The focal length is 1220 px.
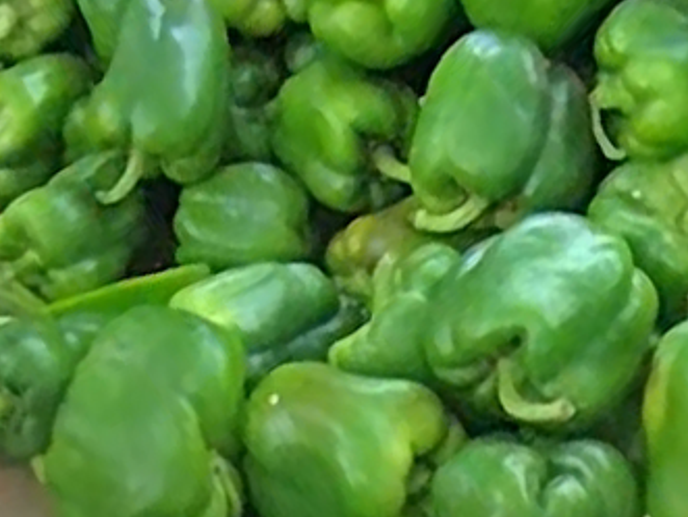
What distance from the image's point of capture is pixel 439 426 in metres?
0.569

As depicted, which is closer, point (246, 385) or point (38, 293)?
point (246, 385)

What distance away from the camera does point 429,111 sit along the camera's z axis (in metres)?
0.652

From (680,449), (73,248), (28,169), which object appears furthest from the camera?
(28,169)

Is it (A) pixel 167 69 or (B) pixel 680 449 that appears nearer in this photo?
(B) pixel 680 449

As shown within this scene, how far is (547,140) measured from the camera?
2.080 feet

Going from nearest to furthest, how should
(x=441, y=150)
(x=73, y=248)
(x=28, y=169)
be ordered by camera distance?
(x=441, y=150) → (x=73, y=248) → (x=28, y=169)

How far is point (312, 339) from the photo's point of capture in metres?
0.676

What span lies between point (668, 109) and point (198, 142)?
0.271 metres

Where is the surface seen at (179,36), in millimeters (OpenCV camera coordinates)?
(-99, -134, 730)

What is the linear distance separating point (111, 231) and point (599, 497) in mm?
344

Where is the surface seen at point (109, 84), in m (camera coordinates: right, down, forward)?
(-0.141, -0.105, 0.730)

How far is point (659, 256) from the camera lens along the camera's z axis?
0.603 m

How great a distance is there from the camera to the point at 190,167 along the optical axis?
2.415 ft

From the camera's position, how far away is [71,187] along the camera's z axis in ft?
2.427

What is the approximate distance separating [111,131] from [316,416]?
9.65 inches

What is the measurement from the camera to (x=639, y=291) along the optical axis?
0.559 meters

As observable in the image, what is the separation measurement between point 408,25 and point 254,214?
0.147 metres

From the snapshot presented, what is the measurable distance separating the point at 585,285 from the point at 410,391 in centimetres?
9.3

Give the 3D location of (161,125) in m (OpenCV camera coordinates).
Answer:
(-0.108, -0.078, 0.717)

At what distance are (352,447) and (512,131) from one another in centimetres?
19.1

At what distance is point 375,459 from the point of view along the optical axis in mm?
554

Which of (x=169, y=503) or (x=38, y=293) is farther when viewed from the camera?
(x=38, y=293)
